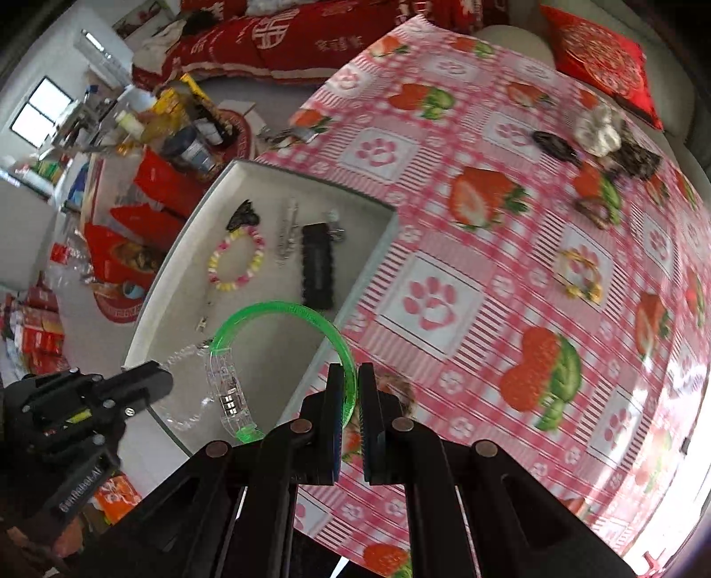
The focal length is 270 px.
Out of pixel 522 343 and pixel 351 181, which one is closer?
pixel 522 343

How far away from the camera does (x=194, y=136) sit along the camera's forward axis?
47.2cm

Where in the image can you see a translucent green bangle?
(310,320)

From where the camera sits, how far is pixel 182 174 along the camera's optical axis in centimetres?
50.3

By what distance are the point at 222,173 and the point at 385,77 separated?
0.906ft

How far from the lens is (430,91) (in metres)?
0.28

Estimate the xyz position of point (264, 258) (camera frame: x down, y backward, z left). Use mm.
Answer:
(-44, -259, 83)

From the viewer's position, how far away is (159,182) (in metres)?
0.42

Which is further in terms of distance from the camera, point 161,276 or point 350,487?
point 161,276

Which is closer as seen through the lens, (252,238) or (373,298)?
(373,298)

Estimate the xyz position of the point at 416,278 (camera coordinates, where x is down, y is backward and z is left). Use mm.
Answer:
(-21, -230, -58)

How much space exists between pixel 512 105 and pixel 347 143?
0.24 meters

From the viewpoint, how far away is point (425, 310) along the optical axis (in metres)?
0.22

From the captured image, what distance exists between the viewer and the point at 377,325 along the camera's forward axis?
0.750ft

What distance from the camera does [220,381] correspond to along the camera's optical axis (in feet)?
0.42

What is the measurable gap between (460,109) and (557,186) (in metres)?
0.15

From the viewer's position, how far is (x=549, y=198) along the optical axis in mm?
217

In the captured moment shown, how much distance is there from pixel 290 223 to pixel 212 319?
0.414 feet
